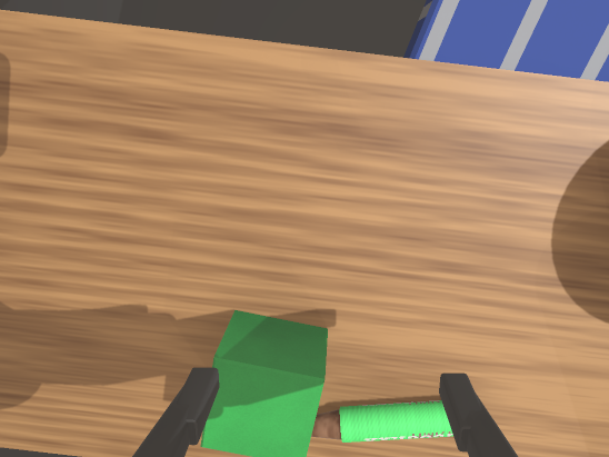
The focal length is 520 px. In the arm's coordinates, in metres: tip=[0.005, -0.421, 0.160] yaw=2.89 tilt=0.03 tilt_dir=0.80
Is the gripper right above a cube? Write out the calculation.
Cube: pixel (267, 388)
Where the gripper would land: (332, 296)
Gap right in the picture ≈ -0.026 m
Gap up in the picture ≈ -0.021 m
Picture right, in the arm's axes = (cos(yaw), sin(yaw)) = (cos(2.89), sin(2.89)) = (-0.969, 0.249)
Picture up, in the arm's axes = (-sin(yaw), cos(yaw)) = (-0.249, -0.969)
Move = gap right × picture right + gap up × picture up = -0.026 × (-0.969, 0.249) + (-0.021) × (-0.249, -0.969) = (0.030, 0.014) m
New position = tip + move = (0.005, -0.421) + (0.030, 0.014) = (0.035, -0.407) m
Length of the move = √(0.030² + 0.014²) = 0.033 m
Lined up (within 0.02 m)? 0.033 ≥ 0.02, so no
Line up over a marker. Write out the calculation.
Marker: pixel (383, 421)
Where the gripper would land: (332, 296)
Gap right in the picture ≈ 0.026 m
Gap up in the picture ≈ -0.058 m
Picture right, in the arm's axes = (cos(yaw), sin(yaw)) = (cos(2.89), sin(2.89)) = (-0.969, 0.249)
Picture up, in the arm's axes = (-sin(yaw), cos(yaw)) = (-0.249, -0.969)
Move = gap right × picture right + gap up × picture up = 0.026 × (-0.969, 0.249) + (-0.058) × (-0.249, -0.969) = (-0.011, 0.063) m
New position = tip + move = (0.005, -0.421) + (-0.011, 0.063) = (-0.006, -0.358) m
Length of the move = √((-0.011)² + 0.063²) = 0.064 m
Lined up already (within 0.02 m)? 0.064 ≥ 0.02, so no
